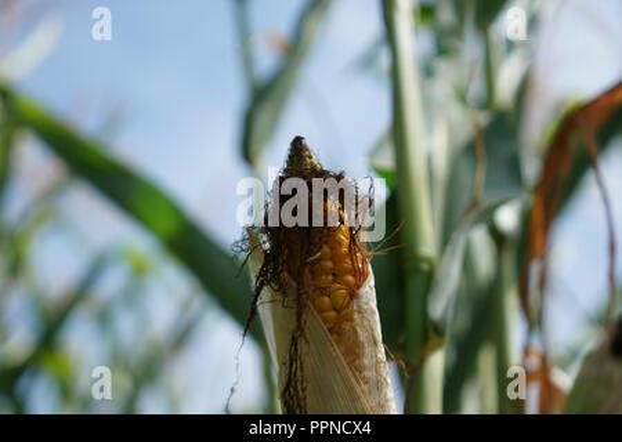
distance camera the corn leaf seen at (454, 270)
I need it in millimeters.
Its depth is about 885 mm.

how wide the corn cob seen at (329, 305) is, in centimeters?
Just about 5.3 cm.

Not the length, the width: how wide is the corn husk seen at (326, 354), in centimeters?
I'd estimate 6.0 cm.

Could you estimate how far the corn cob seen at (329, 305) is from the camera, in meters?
Close to 0.682 m.

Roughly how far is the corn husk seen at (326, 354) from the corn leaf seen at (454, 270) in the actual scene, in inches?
~9.0 in

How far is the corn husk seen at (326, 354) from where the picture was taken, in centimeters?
About 67.5 cm from the camera.

